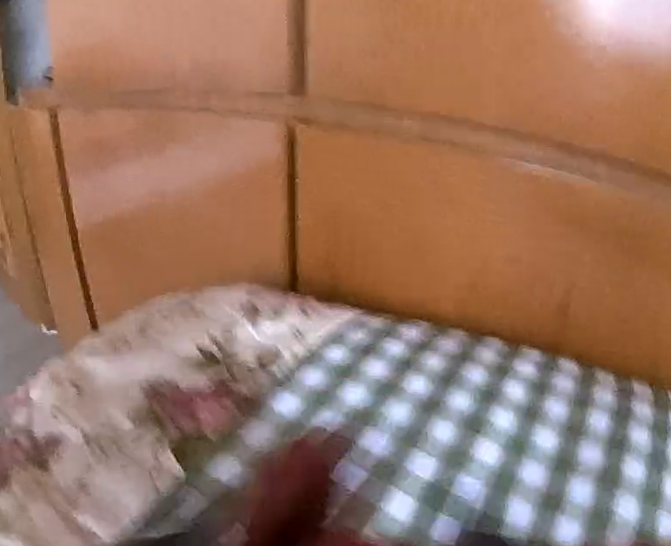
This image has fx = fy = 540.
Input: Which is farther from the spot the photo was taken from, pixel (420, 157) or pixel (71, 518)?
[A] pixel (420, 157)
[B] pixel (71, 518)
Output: A
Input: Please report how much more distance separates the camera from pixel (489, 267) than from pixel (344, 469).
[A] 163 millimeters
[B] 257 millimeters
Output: A
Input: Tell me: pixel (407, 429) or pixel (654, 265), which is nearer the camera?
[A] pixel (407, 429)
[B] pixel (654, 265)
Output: A
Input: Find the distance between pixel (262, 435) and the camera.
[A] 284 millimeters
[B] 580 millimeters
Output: A
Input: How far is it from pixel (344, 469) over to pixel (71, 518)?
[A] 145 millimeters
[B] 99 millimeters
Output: A
